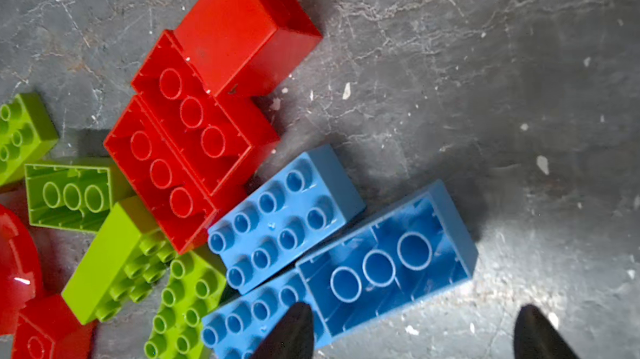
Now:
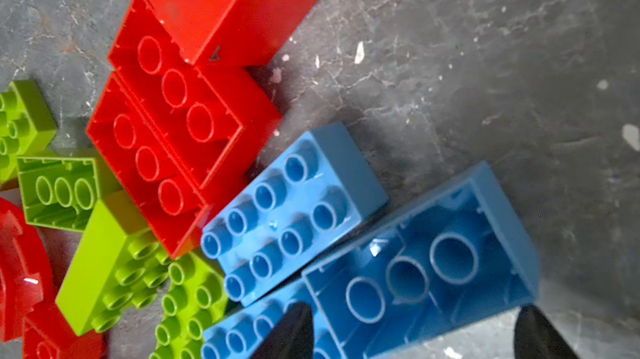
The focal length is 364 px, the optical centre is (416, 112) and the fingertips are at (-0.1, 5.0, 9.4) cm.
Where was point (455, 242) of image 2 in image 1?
[416, 238]
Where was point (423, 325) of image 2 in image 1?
[390, 302]
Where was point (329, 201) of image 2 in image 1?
[320, 207]
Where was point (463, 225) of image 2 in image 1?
[422, 226]
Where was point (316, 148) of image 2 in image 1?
[311, 165]
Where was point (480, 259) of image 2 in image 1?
[433, 251]
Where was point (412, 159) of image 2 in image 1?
[385, 176]
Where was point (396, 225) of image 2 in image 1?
[372, 226]
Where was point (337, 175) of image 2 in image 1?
[326, 187]
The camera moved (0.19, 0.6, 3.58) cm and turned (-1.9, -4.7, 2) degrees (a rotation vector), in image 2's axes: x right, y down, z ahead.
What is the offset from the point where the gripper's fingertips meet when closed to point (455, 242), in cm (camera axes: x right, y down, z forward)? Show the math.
Match in image 1: (416, 238)
Lens distortion: small, but non-square pixels can throw off triangulation
Depth by eye ≈ 9.9 cm
Right of the camera ≈ 1.1 cm
Down from the camera ≈ 3.3 cm
Offset = (right, down, depth) - fingertips = (1.1, 3.3, 9.9) - (-0.1, 5.0, 9.4) = (1.2, -1.7, 0.5) cm
Would closing now pinch that exact spot? maybe
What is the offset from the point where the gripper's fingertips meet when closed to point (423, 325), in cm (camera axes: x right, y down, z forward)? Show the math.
Match in image 1: (390, 302)
Lens distortion: small
Without the rotation = (390, 302) rotated by (1.9, 4.7, -2) degrees = (426, 287)
Shift in y = 287 - 325 = -38 px
Pixels from centre = 287 - 112 = 175 px
Depth = (focal length · move down - pixels from centre · move ahead) / shift = (364 · 0.6 - 175 · 3.58) / (-38) = (218.4 - 626.5) / (-38) = -408.1 / (-38) = 10.7 cm
Right of the camera ≈ 0.2 cm
Down from the camera ≈ 5.9 cm
Offset = (right, down, depth) - fingertips = (0.2, 5.9, 10.7) - (-0.1, 5.0, 9.4) = (0.3, 0.9, 1.3) cm
Would closing now pinch that exact spot? maybe
